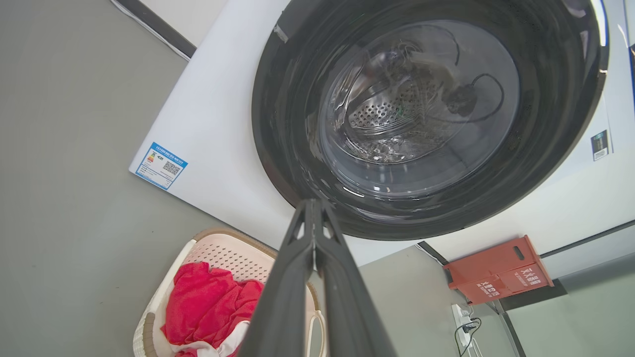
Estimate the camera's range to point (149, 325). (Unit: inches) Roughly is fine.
11 in
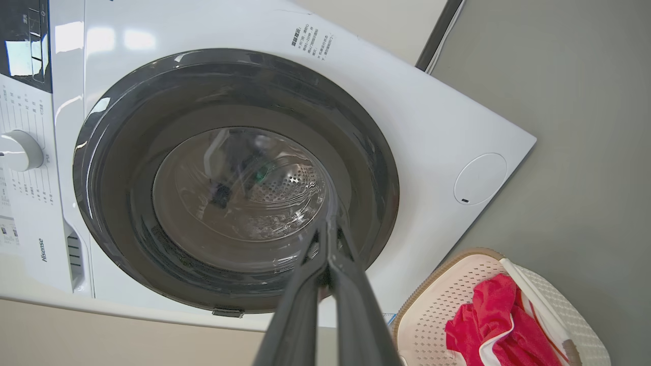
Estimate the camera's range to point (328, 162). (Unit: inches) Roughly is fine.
14 in
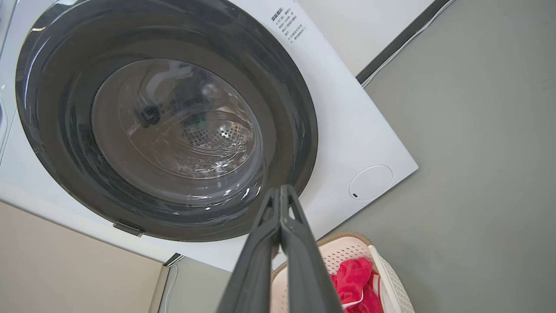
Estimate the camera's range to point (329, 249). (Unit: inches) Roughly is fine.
17 in
